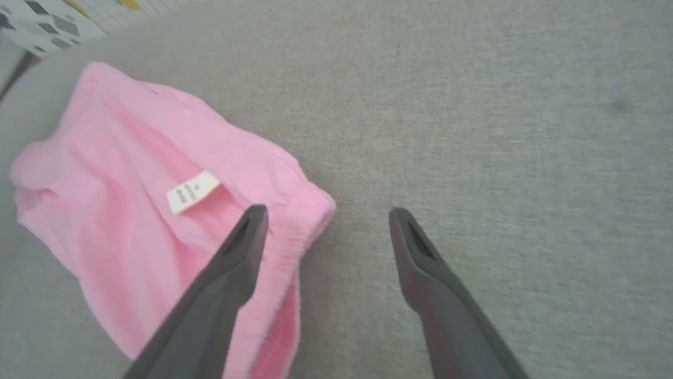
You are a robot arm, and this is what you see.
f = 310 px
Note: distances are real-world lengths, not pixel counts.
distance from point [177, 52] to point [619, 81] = 32.3 centimetres
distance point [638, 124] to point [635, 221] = 4.4 centimetres
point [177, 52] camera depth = 28.2 centimetres
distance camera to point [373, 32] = 20.4 centimetres
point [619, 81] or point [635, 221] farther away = point [619, 81]
